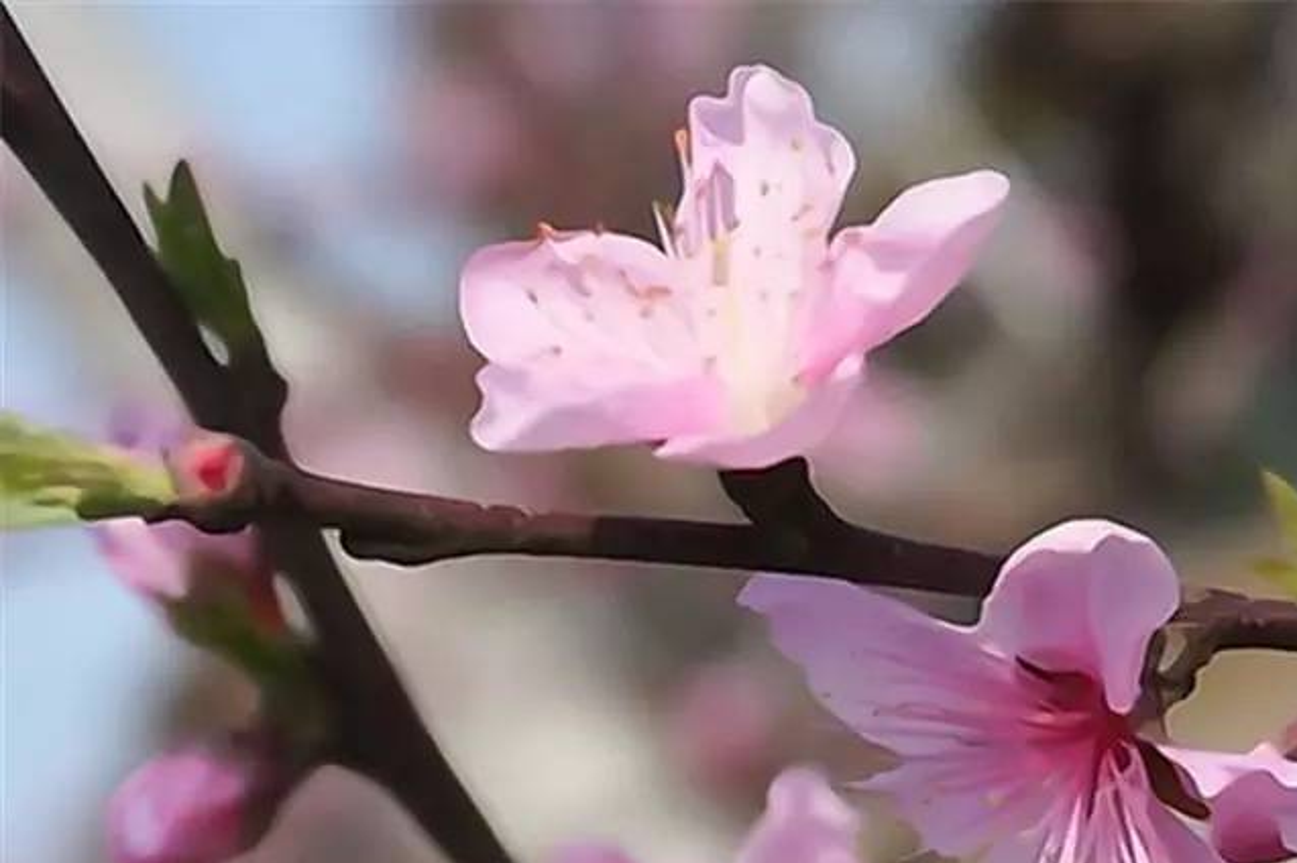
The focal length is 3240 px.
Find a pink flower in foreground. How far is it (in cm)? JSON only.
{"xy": [1088, 772], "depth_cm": 15.1}
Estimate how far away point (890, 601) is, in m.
0.14
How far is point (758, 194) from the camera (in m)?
0.15
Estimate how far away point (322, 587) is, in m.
0.16
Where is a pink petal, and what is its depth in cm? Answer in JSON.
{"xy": [923, 707], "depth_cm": 14.9}
